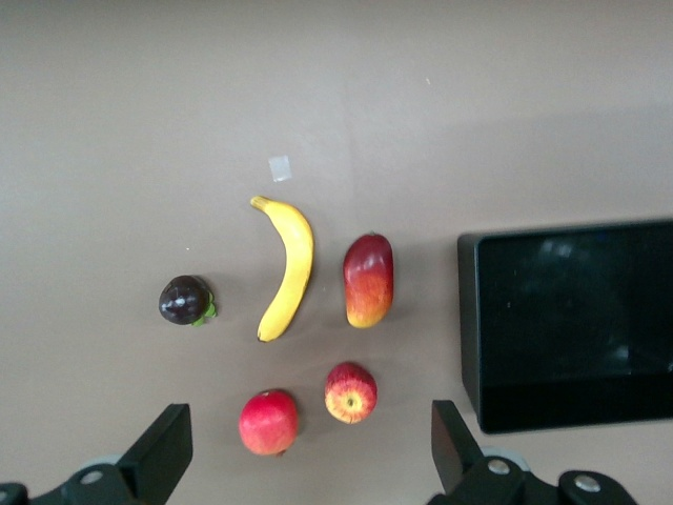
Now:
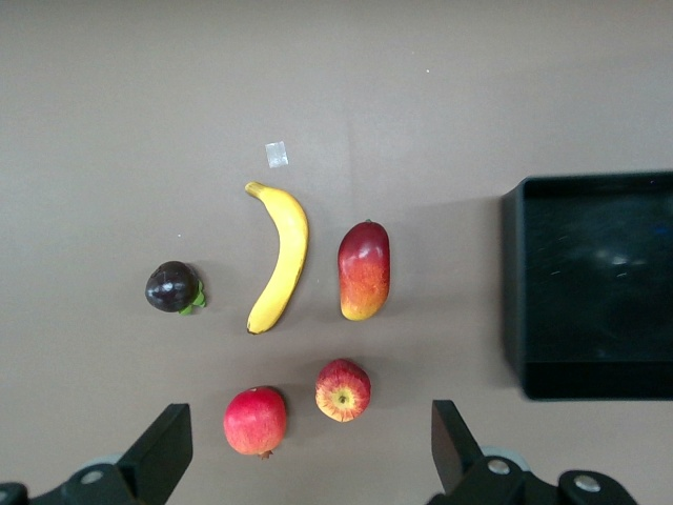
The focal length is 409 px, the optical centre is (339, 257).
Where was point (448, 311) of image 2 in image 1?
[449, 315]
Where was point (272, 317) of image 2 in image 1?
[282, 326]
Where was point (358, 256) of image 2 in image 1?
[363, 267]
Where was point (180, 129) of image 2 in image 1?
[184, 145]
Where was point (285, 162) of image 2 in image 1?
[289, 176]
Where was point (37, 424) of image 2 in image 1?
[60, 430]
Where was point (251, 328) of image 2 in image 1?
[262, 337]
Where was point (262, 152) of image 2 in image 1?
[266, 165]
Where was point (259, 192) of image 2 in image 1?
[264, 205]
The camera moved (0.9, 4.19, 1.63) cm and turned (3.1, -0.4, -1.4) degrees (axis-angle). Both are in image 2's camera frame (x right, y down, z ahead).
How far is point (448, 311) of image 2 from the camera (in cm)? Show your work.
Match in image 1: (449, 315)
Lens distortion: small
Without the rotation = (449, 315) rotated by (-3.1, 0.4, 1.4) degrees = (451, 341)
Disparity in y = 341 - 311 = 30 px
Pixels from centre = 341 - 257 = 84 px
Depth = (focal length * move down - pixels from centre * move ahead) / disparity = (409 * 4.19 - 84 * 1.63) / 30 = (1713.71 - 136.92) / 30 = 1576.79 / 30 = 52.6 cm
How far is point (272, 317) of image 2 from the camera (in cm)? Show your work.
Match in image 1: (282, 326)
Lens distortion: small
Without the rotation = (282, 326) rotated by (-3.1, 0.4, 1.4) degrees = (282, 348)
Disparity in y = 348 - 317 = 31 px
Pixels from centre = 348 - 257 = 91 px
Depth = (focal length * move down - pixels from centre * move ahead) / disparity = (409 * 4.19 - 91 * 1.63) / 31 = (1713.71 - 148.33) / 31 = 1565.38 / 31 = 50.5 cm
